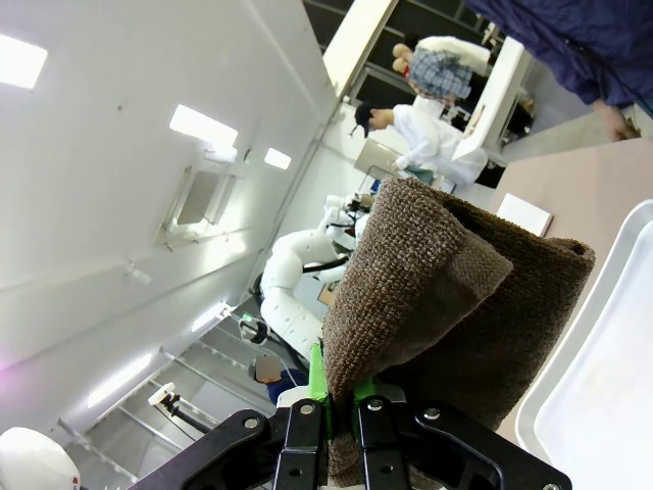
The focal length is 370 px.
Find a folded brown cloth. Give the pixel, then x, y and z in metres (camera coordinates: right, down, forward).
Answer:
(440, 296), at (0.033, 0.012, 0.104)

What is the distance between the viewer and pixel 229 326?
5114mm

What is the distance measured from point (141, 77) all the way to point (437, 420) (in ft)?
7.266

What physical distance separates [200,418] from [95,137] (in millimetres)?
2883

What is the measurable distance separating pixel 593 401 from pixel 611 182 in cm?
36.4

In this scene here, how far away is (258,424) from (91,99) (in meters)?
1.978

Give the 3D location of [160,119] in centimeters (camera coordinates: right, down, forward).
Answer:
(-105.8, -84.8, 211.8)

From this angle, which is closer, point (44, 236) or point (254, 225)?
point (44, 236)

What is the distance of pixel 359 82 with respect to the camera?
18.155ft

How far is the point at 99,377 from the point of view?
2.634 meters

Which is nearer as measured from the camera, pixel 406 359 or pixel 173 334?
pixel 406 359

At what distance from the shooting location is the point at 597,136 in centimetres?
199.8

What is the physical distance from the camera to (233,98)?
2.836 metres

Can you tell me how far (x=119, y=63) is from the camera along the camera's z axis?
1.533m

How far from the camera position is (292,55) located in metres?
3.372

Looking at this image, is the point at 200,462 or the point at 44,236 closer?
the point at 200,462

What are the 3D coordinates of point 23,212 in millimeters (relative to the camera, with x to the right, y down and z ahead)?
(-1449, -193, 1360)

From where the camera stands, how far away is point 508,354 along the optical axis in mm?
118
